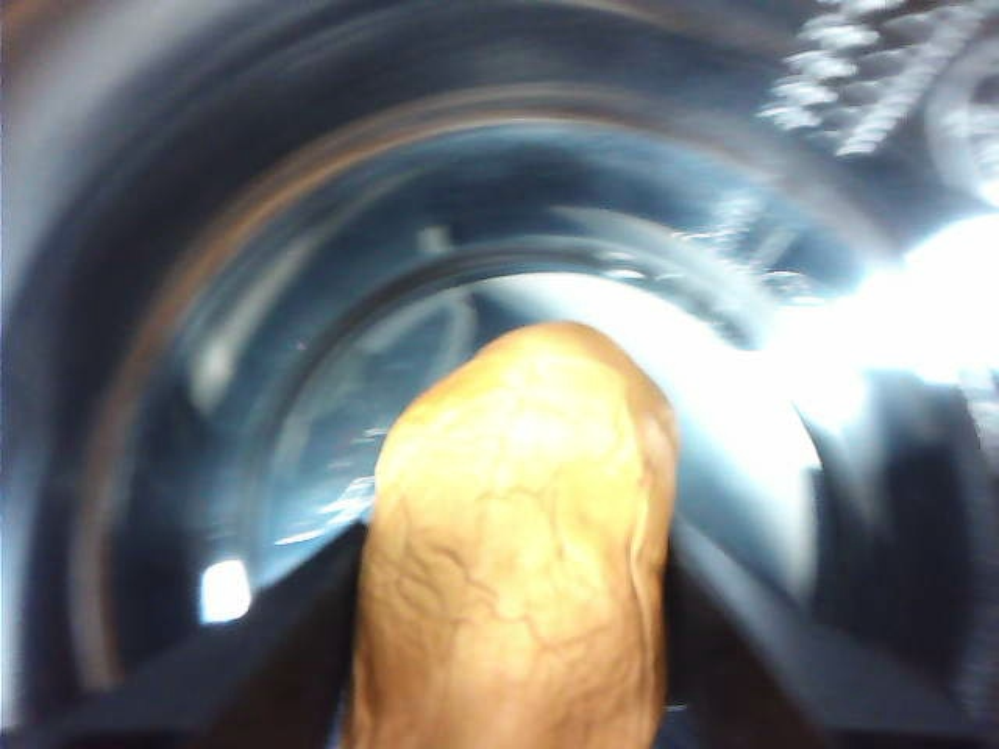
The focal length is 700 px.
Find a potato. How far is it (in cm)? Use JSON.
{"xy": [515, 557], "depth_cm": 9.1}
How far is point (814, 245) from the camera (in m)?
0.14
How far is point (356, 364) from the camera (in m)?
0.17
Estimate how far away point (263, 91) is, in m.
0.13
